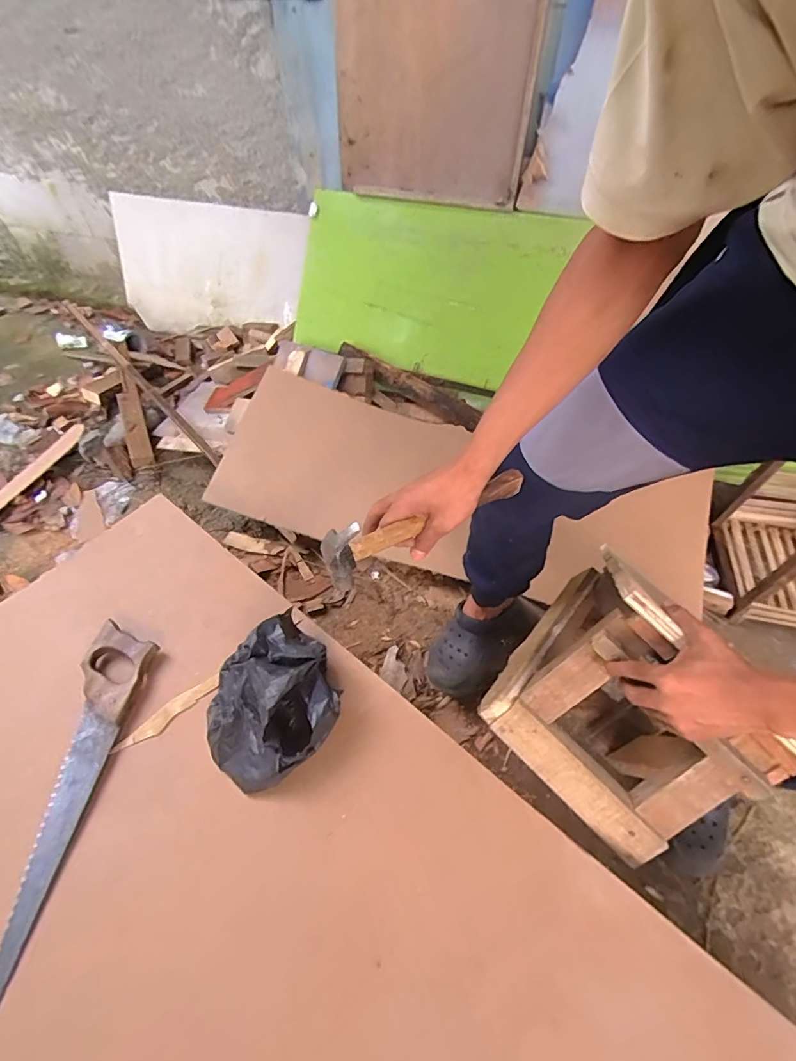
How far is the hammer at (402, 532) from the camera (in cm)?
50.7
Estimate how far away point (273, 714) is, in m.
0.536
